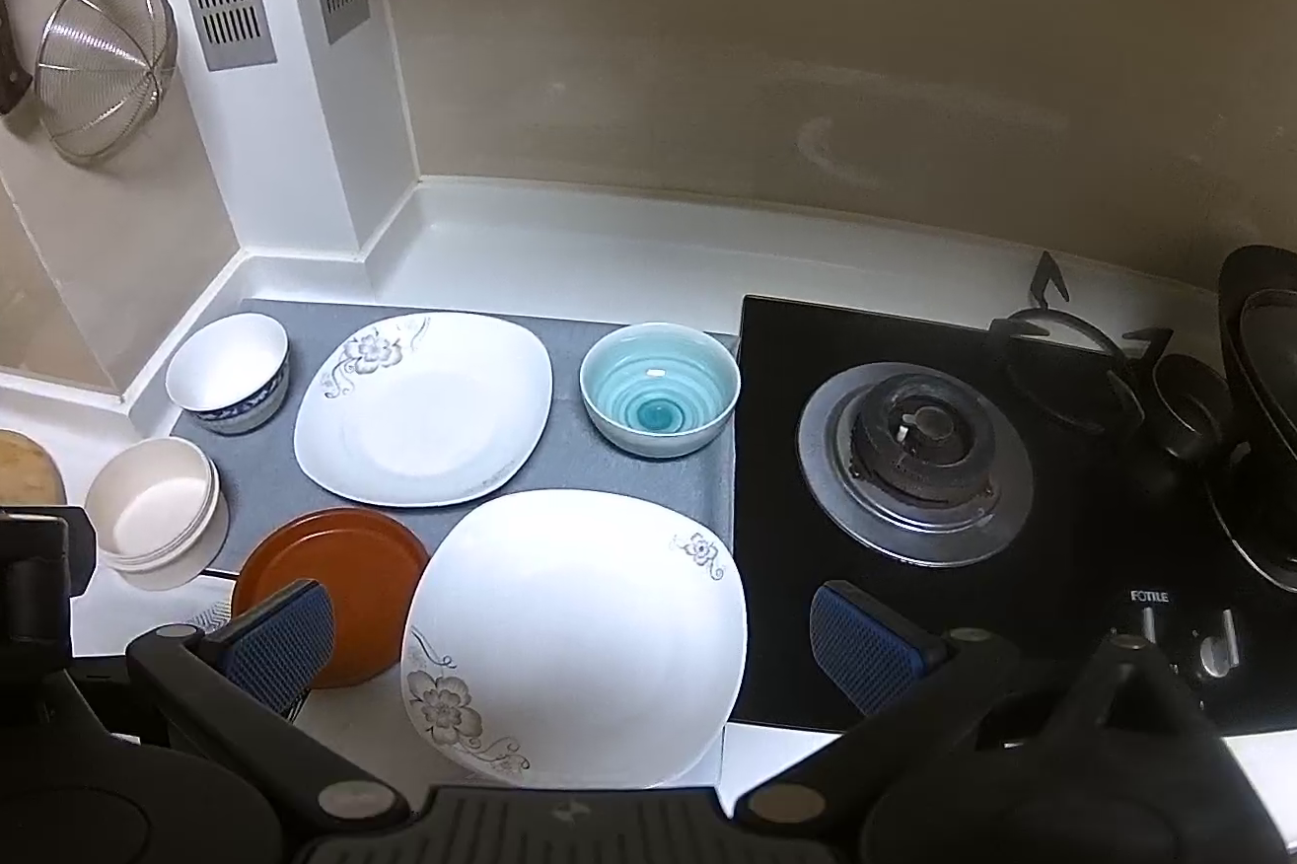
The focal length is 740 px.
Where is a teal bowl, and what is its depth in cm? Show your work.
Pixel: (661, 389)
Opposite edges: (579, 373), (732, 407)
Size in the image = √((732 − 579)² + (407 − 373)²) = 157 px
True size ≈ 12.3 cm
Distance = focal length × true size ÷ size in the image = 740 × 12.3 ÷ 157 = 58.0 cm
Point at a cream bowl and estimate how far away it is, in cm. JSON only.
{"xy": [153, 512], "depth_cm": 54.0}
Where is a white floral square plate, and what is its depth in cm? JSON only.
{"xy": [424, 408], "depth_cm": 60.5}
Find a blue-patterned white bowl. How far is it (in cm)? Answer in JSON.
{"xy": [229, 374], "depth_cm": 59.1}
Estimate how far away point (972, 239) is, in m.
0.662
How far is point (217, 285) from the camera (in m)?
0.674
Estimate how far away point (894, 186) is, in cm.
66.0
